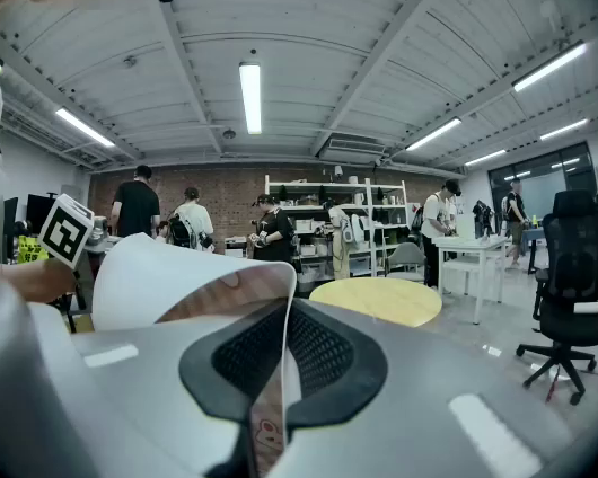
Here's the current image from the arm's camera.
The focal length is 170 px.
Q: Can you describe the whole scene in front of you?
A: You are in a bright indoor workspace with a white ceiling, strip lights and a brick wall at the back. Several people are standing around near shelves and tables, and there is a round yellow tabletop and a black office chair. Close to you, a curled white sheet-like item is at the dark gripper fingers.
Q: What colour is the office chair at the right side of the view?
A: The office chair is black.
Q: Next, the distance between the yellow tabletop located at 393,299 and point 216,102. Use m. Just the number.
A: 2.85
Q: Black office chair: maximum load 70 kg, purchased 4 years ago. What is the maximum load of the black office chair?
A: 70 kg
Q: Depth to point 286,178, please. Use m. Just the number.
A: 3.38
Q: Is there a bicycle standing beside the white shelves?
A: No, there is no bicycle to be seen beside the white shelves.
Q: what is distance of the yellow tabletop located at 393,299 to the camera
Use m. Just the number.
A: 0.73
